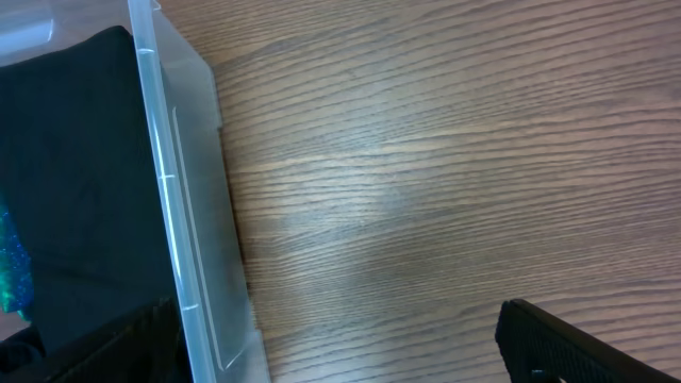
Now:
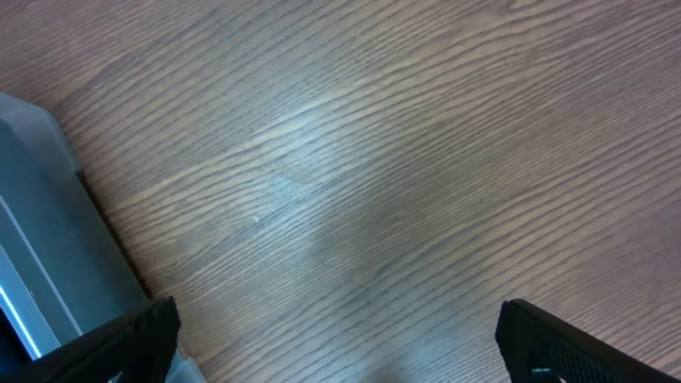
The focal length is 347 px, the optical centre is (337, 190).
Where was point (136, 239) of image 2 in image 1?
[247, 205]
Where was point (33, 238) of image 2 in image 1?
[190, 179]
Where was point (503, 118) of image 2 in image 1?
[643, 203]
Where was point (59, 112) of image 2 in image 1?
[219, 71]
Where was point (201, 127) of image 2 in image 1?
[339, 121]
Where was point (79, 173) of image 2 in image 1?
[219, 129]
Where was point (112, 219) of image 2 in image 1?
[232, 180]
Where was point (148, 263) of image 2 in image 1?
[250, 230]
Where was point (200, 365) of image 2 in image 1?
[265, 340]
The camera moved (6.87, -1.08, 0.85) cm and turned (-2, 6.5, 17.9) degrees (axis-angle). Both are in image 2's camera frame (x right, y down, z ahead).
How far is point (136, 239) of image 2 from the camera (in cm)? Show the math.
Same point in image 1: (247, 205)
Lens distortion: small
With the camera's turn undone = (247, 205) rotated by (2, -6.5, -17.9) degrees = (212, 227)
Shift in x = 212 - 136 = 76 px
Pixels from centre = 212 - 337 = -125 px
Depth = (focal length · move right - pixels from centre · move ahead) / shift = (347 · 6.87 - (-125) · 0.85) / 76 = (2383.89 - (-106.25)) / 76 = 2490.14 / 76 = 32.8 cm
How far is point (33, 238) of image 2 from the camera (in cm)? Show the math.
Same point in image 1: (190, 179)
Lens distortion: small
With the camera's turn undone = (190, 179) rotated by (2, -6.5, -17.9) degrees = (144, 221)
Shift in x = 144 - 33 = 111 px
Pixels from centre = 144 - 337 = -193 px
Depth = (focal length · move right - pixels from centre · move ahead) / shift = (347 · 6.87 - (-193) · 0.85) / 111 = (2383.89 - (-164.05)) / 111 = 2547.94 / 111 = 23.0 cm
